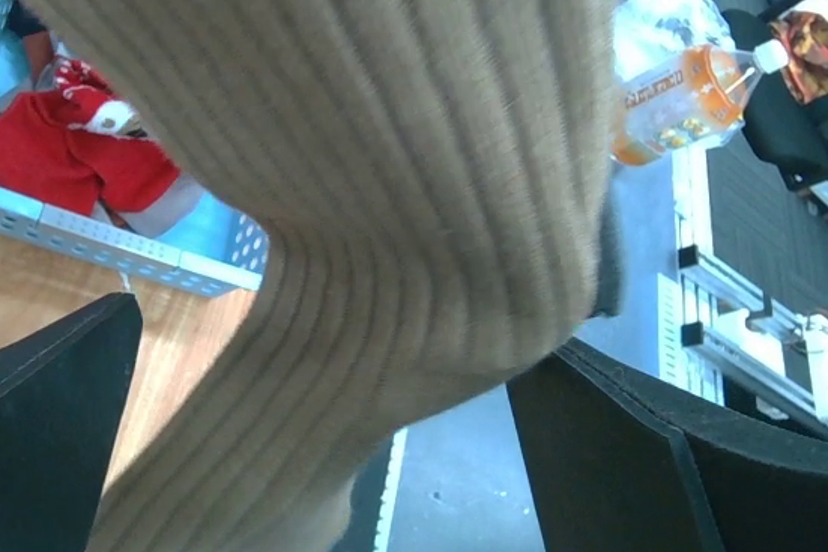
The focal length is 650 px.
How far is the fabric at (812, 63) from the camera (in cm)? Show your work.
Actual span ≈ 29.9 cm
Edge pixels: (797, 12), (822, 94)
Span in the image = √((822 - 797)² + (94 - 12)²) = 86 px
Depth = focal length · actual span / span in the image = 650 · 29.9 / 86 = 226.0 cm
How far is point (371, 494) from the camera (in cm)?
48.6
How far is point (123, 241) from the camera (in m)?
0.36
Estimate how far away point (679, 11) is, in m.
0.84
